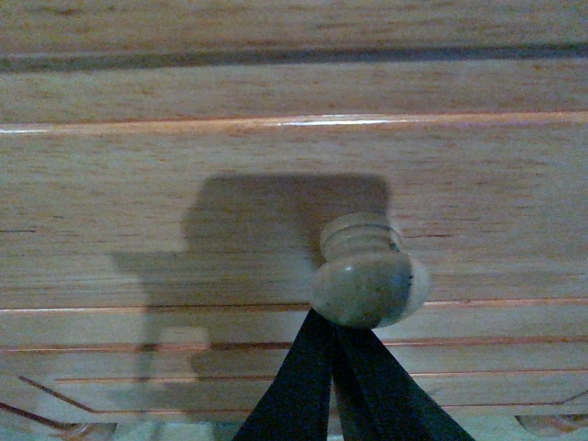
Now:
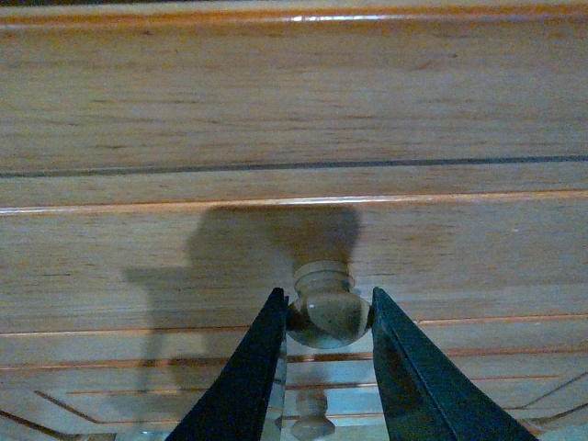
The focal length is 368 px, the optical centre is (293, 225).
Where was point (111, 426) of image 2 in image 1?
[110, 416]
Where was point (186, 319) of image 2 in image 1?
[184, 293]
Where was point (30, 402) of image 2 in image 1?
[17, 390]
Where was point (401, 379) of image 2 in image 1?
on the gripper
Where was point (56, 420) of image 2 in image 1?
[48, 409]
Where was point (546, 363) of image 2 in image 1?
out of view
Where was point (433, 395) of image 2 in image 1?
on the gripper
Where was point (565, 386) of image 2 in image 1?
out of view
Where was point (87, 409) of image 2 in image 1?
[80, 398]
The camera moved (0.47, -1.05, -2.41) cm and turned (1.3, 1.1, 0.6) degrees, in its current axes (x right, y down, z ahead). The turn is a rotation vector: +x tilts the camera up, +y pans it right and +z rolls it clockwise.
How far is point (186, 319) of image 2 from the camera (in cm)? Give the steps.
In image 1: (184, 293)
Lens distortion: small
Without the rotation = (184, 293) rotated by (-1.3, -1.1, -0.6) degrees = (177, 303)
Parallax in y = 303 − 319 = -16 px
Pixels from centre = 303 − 225 = 78 px
Depth = (focal length × move down − pixels from centre × move ahead) ÷ parallax = (368 × (-1.05) − 78 × (-2.41)) ÷ (-16) = (-386.4 − (-187.98)) ÷ (-16) = -198.42 ÷ (-16) = 12.4 cm
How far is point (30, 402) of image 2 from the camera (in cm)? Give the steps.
In image 1: (17, 390)
Lens distortion: small
Without the rotation = (17, 390) rotated by (-1.3, -1.1, -0.6) degrees = (5, 406)
Parallax in x = 5 − 30 = -25 px
Pixels from centre = 5 − 293 = -288 px
Depth = (focal length × move right − pixels from centre × move ahead) ÷ parallax = (368 × 0.47 − (-288) × (-2.41)) ÷ (-25) = (172.96 − 694.08) ÷ (-25) = -521.12 ÷ (-25) = 20.8 cm
